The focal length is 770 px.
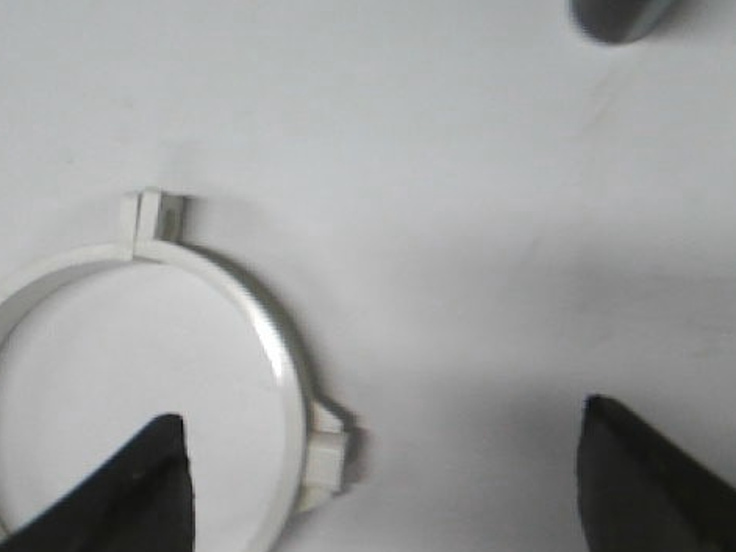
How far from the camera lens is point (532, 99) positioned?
9.35 inches

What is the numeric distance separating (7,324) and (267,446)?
0.091 metres

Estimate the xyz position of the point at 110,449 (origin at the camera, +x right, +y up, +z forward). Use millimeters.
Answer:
(-82, -55, 249)

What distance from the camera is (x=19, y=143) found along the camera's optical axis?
0.833ft

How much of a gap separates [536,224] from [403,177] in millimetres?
44

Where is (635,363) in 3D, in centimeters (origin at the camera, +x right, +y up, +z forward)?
(8.1, -2.6, 23.4)

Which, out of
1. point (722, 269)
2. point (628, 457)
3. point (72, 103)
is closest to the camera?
point (628, 457)

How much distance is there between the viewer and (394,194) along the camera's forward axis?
0.242 metres

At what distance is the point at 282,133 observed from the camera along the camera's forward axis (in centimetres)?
24.5

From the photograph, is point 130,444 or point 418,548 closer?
point 130,444

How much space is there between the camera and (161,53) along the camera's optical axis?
24.9 centimetres

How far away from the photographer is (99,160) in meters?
0.251

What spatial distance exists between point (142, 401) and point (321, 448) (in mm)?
63

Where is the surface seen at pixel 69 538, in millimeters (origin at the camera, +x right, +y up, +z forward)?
(-31, -27, 81)

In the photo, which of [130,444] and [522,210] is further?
[522,210]

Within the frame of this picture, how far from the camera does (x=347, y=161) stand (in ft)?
0.798

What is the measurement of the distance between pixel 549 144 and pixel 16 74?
174 mm

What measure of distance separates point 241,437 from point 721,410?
147mm

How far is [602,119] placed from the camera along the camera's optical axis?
0.235 meters

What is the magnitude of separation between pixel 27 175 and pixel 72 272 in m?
0.038

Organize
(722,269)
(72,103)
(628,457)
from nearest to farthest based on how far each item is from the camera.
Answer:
(628,457)
(722,269)
(72,103)

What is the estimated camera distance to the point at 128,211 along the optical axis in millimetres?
237
